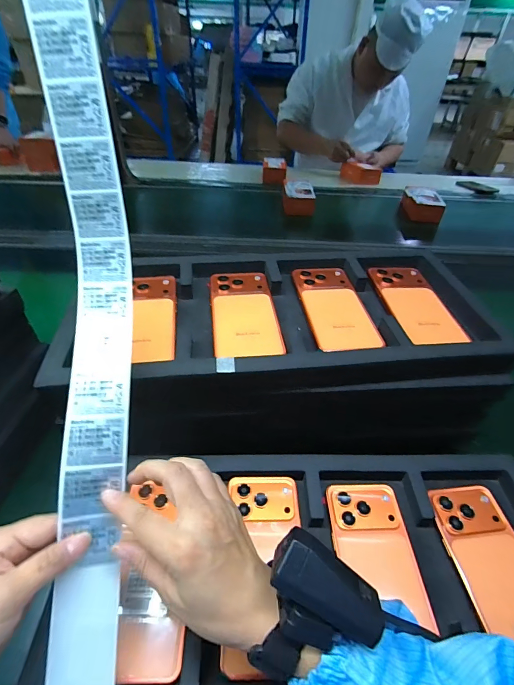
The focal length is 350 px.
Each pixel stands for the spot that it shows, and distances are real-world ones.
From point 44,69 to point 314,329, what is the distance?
31.9 cm

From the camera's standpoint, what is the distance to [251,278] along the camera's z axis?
0.461m

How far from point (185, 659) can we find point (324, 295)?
38.2cm

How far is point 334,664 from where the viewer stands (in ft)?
0.677

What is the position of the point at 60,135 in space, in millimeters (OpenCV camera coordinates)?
(-151, -159, 264)

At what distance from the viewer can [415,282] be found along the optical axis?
1.546 feet

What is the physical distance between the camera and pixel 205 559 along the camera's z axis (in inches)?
8.68

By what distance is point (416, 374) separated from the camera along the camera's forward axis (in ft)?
1.157

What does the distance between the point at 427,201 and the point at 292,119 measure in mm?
723

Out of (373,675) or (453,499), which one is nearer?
(373,675)

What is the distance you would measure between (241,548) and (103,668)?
127 millimetres

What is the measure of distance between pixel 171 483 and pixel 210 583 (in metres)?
0.067

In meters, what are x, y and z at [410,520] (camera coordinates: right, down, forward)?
(0.166, 0.192, 0.372)

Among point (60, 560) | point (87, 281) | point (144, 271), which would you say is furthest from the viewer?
point (144, 271)

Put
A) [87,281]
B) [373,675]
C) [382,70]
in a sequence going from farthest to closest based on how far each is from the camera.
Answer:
[382,70]
[87,281]
[373,675]

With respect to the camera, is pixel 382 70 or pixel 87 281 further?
pixel 382 70

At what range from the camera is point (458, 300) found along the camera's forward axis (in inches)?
17.51

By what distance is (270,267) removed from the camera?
46.4cm

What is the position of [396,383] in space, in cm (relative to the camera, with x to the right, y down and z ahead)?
(14.4, 4.2, 35.6)

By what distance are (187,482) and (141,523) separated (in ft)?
0.127

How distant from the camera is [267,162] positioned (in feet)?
4.367

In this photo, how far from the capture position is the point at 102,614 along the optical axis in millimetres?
250

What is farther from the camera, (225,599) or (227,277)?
(227,277)
